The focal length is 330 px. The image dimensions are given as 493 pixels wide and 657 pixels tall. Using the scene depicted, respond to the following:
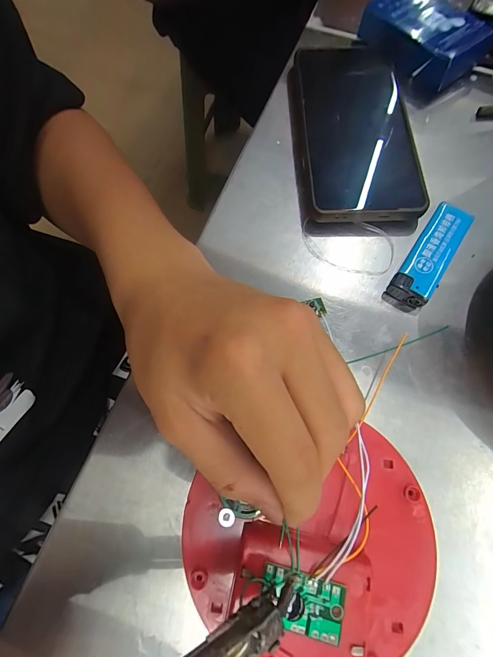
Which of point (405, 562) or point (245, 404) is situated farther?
point (405, 562)

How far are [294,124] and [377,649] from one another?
319mm

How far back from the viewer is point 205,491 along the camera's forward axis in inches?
6.82

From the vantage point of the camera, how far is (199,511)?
0.563ft

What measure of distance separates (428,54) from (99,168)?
259 millimetres

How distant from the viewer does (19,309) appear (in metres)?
0.251

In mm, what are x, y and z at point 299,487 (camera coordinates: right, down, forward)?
(19, 55, 118)

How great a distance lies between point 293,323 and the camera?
122mm

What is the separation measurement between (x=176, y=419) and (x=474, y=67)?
353mm

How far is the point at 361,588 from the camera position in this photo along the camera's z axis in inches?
5.83

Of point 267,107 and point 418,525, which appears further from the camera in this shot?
point 267,107

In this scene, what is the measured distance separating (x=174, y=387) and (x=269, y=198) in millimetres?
162

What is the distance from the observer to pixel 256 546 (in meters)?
0.157

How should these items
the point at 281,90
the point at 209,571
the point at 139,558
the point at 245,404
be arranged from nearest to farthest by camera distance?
the point at 245,404, the point at 209,571, the point at 139,558, the point at 281,90

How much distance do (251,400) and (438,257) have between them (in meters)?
0.166

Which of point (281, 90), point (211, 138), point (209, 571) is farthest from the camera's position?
point (211, 138)

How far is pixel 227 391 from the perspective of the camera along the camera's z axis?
11.2 centimetres

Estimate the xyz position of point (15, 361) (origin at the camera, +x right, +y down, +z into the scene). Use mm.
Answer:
(-184, 26, 264)

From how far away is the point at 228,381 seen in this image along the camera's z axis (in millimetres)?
110

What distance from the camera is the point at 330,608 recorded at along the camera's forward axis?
14.5 centimetres

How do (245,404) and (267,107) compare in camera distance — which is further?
(267,107)

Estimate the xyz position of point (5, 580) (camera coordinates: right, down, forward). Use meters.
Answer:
(-0.183, 0.191, 0.257)

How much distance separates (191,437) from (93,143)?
0.243 m
